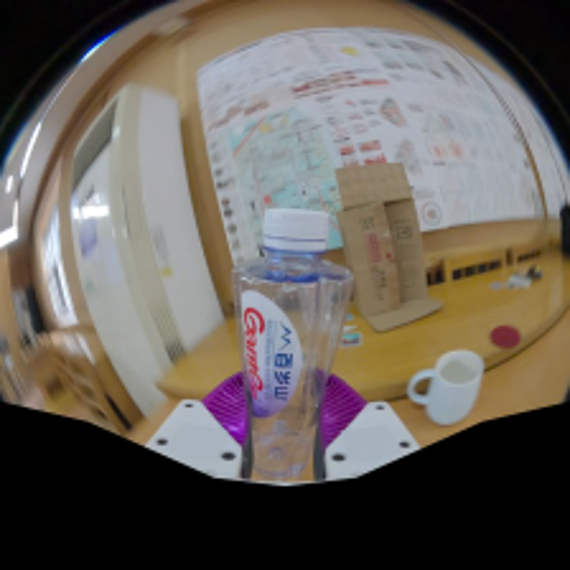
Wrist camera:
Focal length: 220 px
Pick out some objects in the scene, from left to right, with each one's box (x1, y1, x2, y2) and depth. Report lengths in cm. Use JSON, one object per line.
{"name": "white air conditioner", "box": [71, 84, 224, 415], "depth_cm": 54.4}
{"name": "brown cardboard box", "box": [336, 163, 443, 331], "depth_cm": 51.5}

